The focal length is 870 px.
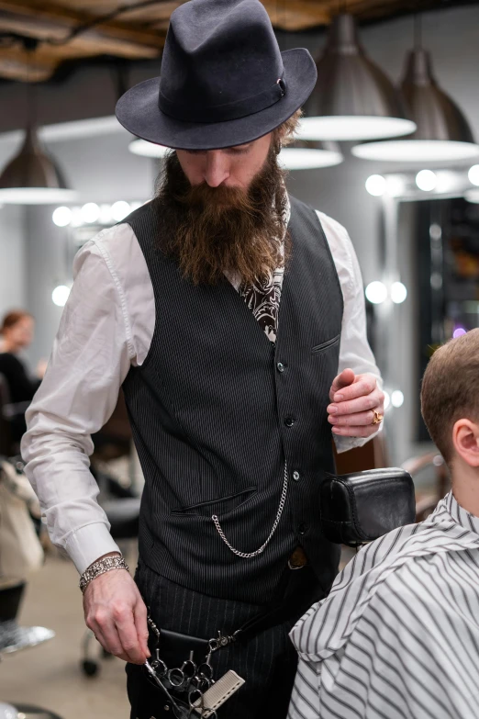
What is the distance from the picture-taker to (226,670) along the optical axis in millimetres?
1469

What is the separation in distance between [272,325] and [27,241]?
6959mm

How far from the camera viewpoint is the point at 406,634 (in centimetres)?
120

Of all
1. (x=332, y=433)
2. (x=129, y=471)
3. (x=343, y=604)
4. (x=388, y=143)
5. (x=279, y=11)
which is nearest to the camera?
(x=343, y=604)

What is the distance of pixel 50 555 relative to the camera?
5504 mm

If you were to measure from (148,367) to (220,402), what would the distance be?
140 mm

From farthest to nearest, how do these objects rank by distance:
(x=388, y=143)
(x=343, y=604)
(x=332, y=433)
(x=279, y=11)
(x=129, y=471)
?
1. (x=129, y=471)
2. (x=279, y=11)
3. (x=388, y=143)
4. (x=332, y=433)
5. (x=343, y=604)

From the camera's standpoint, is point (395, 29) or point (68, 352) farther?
point (395, 29)

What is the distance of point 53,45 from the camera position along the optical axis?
19.1ft

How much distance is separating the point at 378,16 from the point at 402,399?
2.31m

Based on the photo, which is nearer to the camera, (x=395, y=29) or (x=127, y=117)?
(x=127, y=117)

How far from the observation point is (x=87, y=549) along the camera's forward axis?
54.2 inches

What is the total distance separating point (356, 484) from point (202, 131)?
0.62 metres

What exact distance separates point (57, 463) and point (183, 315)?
321mm

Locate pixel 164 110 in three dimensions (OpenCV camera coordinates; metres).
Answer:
(-0.12, -0.41, 1.44)

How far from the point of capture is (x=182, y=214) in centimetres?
150

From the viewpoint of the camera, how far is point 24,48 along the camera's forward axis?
19.1ft

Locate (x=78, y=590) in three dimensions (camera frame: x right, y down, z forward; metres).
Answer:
(-0.87, 1.25, 4.70)

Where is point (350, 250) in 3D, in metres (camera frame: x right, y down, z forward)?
(0.22, -0.21, 1.70)

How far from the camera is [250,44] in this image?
4.51 feet

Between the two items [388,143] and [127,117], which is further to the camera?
[388,143]

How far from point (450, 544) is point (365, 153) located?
3157mm

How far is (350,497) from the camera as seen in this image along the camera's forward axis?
1.41m
